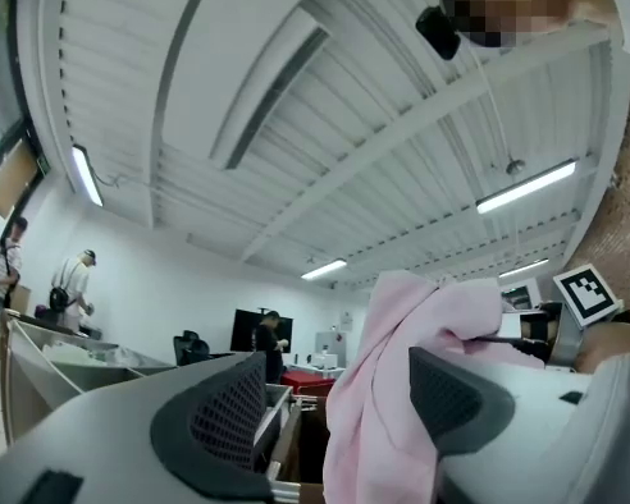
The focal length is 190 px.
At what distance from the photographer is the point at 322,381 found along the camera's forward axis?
2.364m

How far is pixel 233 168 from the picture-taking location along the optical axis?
1.724 m

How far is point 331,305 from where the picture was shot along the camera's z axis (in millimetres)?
5081

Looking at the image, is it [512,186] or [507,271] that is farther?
[507,271]

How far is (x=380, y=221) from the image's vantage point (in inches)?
110.10

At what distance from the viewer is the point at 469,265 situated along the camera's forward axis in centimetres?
371.4

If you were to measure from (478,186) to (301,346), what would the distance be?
4485 millimetres

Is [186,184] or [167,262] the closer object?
[186,184]

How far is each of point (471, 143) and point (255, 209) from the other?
282.2 cm

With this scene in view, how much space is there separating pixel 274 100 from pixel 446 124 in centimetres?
148.6

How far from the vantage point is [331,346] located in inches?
161.92

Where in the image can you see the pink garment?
(375, 456)

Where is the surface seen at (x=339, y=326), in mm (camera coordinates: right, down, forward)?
(639, 2010, 4882)

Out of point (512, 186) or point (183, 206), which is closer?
point (512, 186)

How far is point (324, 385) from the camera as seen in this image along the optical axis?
2.441 m

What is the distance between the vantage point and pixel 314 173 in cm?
210.1

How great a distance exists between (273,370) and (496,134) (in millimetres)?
3736

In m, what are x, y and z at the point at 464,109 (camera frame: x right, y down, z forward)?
(1.251, -1.270, 1.140)
